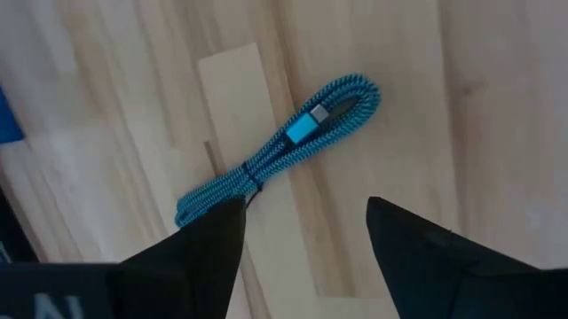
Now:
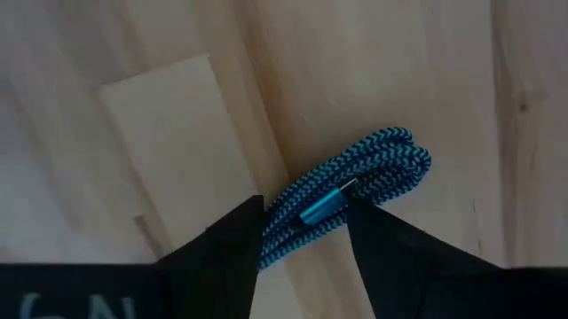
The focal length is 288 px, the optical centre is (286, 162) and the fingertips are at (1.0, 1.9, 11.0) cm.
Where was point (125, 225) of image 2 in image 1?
[198, 147]
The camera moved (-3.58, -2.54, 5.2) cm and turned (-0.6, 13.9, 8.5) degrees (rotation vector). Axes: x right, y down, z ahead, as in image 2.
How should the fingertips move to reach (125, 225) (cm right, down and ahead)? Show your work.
Same point in image 1: (198, 147)
Lens distortion: small
Corrected for the turn = (198, 147) rotated by (0.6, -13.9, -8.5) degrees = (112, 162)
Shift in y = 162 - 225 = -63 px
Pixels from centre = 162 - 162 = 0 px
Depth = (focal length × move down - pixels from centre × move ahead) / shift = (288 × (-2.54) - 0 × 5.2) / (-63) = (-731.52 - 0) / (-63) = -731.52 / (-63) = 11.6 cm
Right of the camera = (x - centre x) × depth / focal length = (125 - 286) × 11.6 / 288 = -6.5 cm
Down from the camera = (y - centre y) × depth / focal length = (225 - 162) × 11.6 / 288 = 2.5 cm
From the fingertips = (right, down, depth) - fingertips = (-6.5, 2.5, 11.6) - (1.0, 1.9, 11.0) = (-7.5, 0.6, 0.6) cm
Would closing now pinch that exact spot? no
